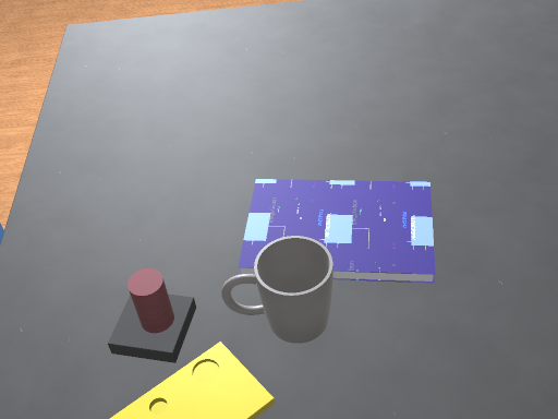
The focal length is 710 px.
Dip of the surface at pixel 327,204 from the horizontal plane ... 0 deg
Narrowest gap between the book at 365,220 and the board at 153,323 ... 0.064 m
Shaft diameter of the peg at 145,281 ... 0.037 m
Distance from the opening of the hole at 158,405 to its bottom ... 0.007 m
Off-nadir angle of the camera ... 46 deg
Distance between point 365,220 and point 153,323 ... 0.284 m
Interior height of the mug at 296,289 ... 0.086 m
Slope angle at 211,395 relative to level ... 0 deg
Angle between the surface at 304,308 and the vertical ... 3 deg
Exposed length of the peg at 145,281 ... 0.064 m
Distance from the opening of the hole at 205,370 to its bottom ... 0.005 m
